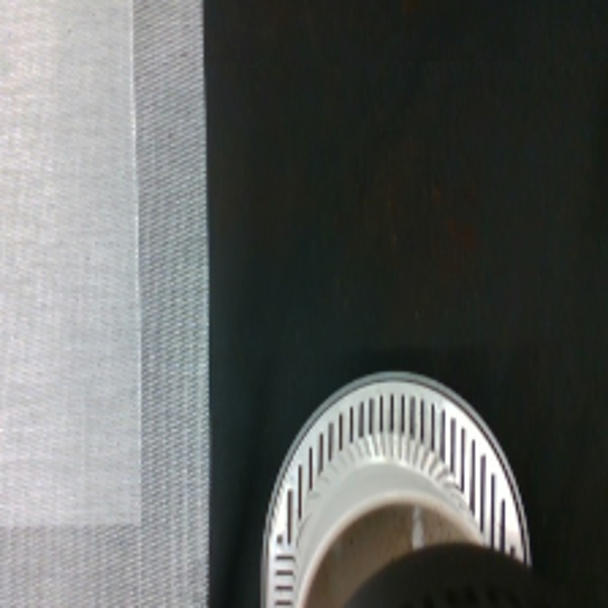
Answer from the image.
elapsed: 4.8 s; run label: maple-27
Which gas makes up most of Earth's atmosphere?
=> Nitrogen
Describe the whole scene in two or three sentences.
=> The view looks down on a dark, mostly empty surface with a light grey woven sheet, like a placemat, along the left side. Near the bottom is a pale round item with dark stripes around its rim and a brownish area in its middle. A dark rounded shape at the bottom edge covers part of it.
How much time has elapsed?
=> 4.8 s
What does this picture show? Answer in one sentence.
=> A pale round dish with short dark stripes around its rim sits on a dark surface, with a light grey woven sheet to the left.
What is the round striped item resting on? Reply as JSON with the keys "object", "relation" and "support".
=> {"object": "round striped item", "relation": "on", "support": "dark surface"}
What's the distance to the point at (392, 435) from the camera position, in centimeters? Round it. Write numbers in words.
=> thirty-seven centimetres
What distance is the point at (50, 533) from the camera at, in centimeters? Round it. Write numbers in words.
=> forty-one centimetres
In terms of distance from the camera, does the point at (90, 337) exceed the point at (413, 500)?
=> yes
